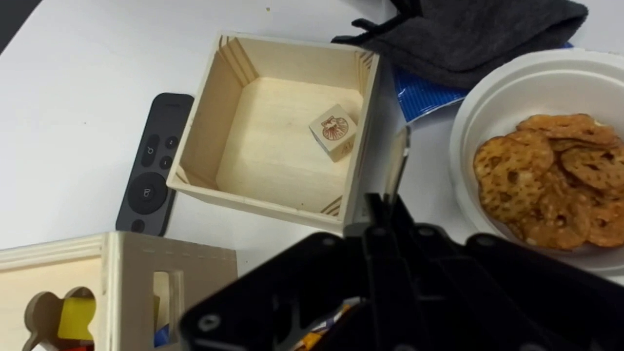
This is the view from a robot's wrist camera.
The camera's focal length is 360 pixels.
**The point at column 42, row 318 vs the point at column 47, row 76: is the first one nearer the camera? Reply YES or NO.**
YES.

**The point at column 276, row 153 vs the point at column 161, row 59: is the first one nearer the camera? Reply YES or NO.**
YES.

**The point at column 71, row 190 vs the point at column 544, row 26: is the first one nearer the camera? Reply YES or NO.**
NO.

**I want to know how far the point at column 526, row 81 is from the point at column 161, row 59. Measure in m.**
Roughly 0.328m.

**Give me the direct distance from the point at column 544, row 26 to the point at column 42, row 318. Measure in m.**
Roughly 0.342m.

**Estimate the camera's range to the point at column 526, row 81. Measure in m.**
Roughly 0.249m.

